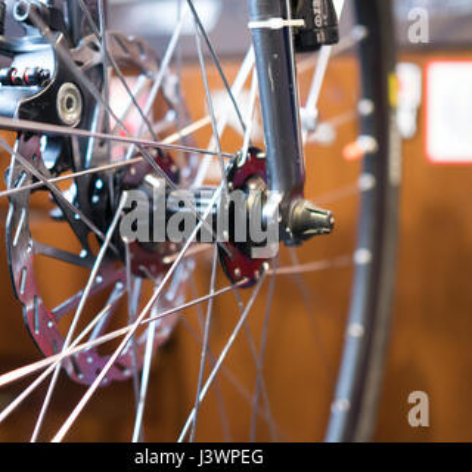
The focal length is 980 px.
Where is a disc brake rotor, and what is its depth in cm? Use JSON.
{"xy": [98, 211], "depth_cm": 45.5}
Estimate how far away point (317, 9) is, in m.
0.46
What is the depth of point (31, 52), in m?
0.42
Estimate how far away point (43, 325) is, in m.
0.42
